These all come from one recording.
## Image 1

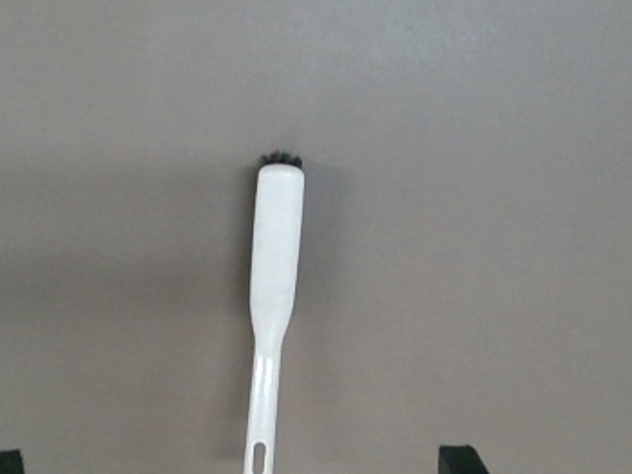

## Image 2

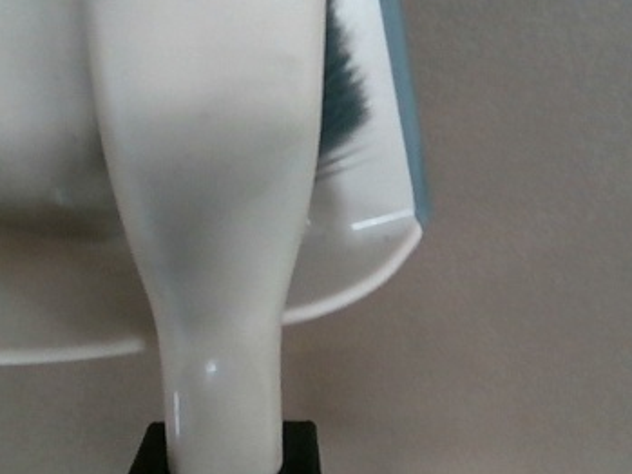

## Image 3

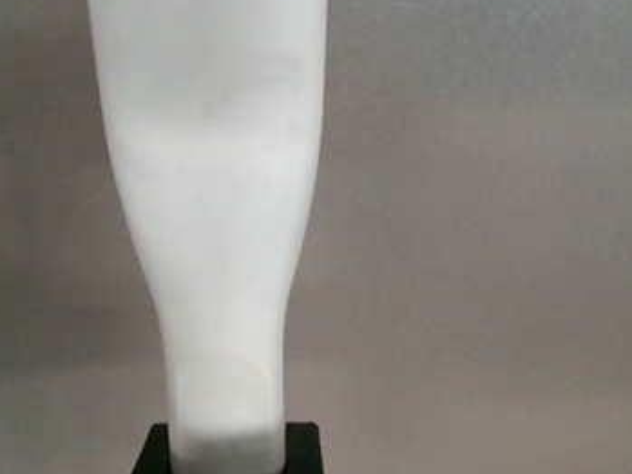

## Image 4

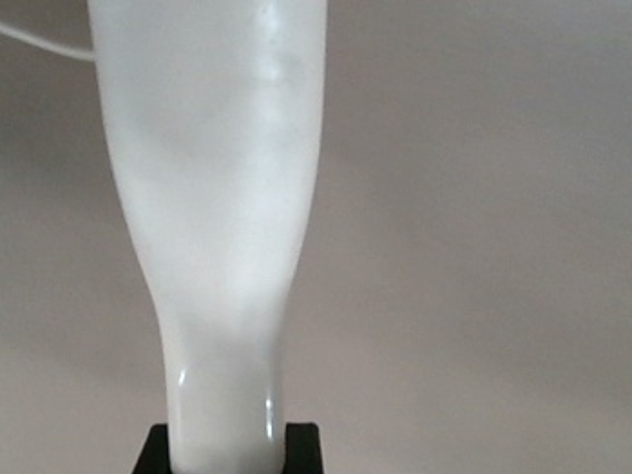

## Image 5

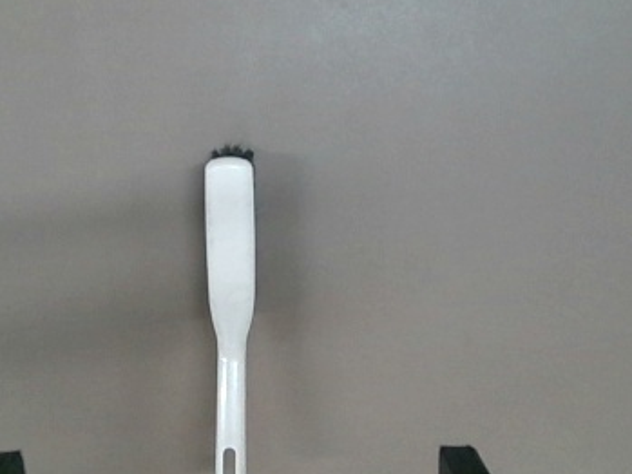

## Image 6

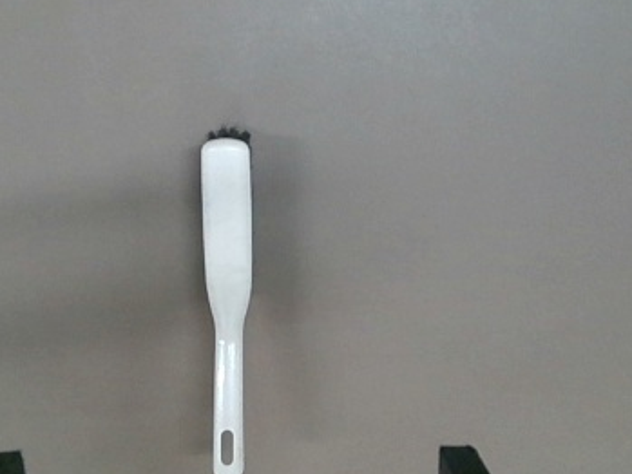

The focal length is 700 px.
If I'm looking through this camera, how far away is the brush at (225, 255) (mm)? 554
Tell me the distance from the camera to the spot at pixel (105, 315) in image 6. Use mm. 622
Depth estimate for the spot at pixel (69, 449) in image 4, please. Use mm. 326
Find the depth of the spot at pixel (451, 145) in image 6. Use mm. 597
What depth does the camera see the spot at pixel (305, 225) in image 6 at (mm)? 609
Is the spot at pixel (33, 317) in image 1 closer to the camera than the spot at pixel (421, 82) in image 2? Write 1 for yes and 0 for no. 0
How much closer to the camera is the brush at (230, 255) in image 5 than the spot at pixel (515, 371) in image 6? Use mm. 91
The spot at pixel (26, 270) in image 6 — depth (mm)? 608
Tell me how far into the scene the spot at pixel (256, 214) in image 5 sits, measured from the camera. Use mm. 606
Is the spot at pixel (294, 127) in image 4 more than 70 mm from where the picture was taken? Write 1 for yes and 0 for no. 1
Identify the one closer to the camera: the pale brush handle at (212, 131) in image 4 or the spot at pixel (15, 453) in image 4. pale brush handle at (212, 131) in image 4
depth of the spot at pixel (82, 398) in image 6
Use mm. 639
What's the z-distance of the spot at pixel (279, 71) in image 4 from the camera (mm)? 127
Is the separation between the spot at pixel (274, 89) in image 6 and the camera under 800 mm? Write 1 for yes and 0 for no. 1
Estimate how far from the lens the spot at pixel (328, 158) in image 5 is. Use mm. 598
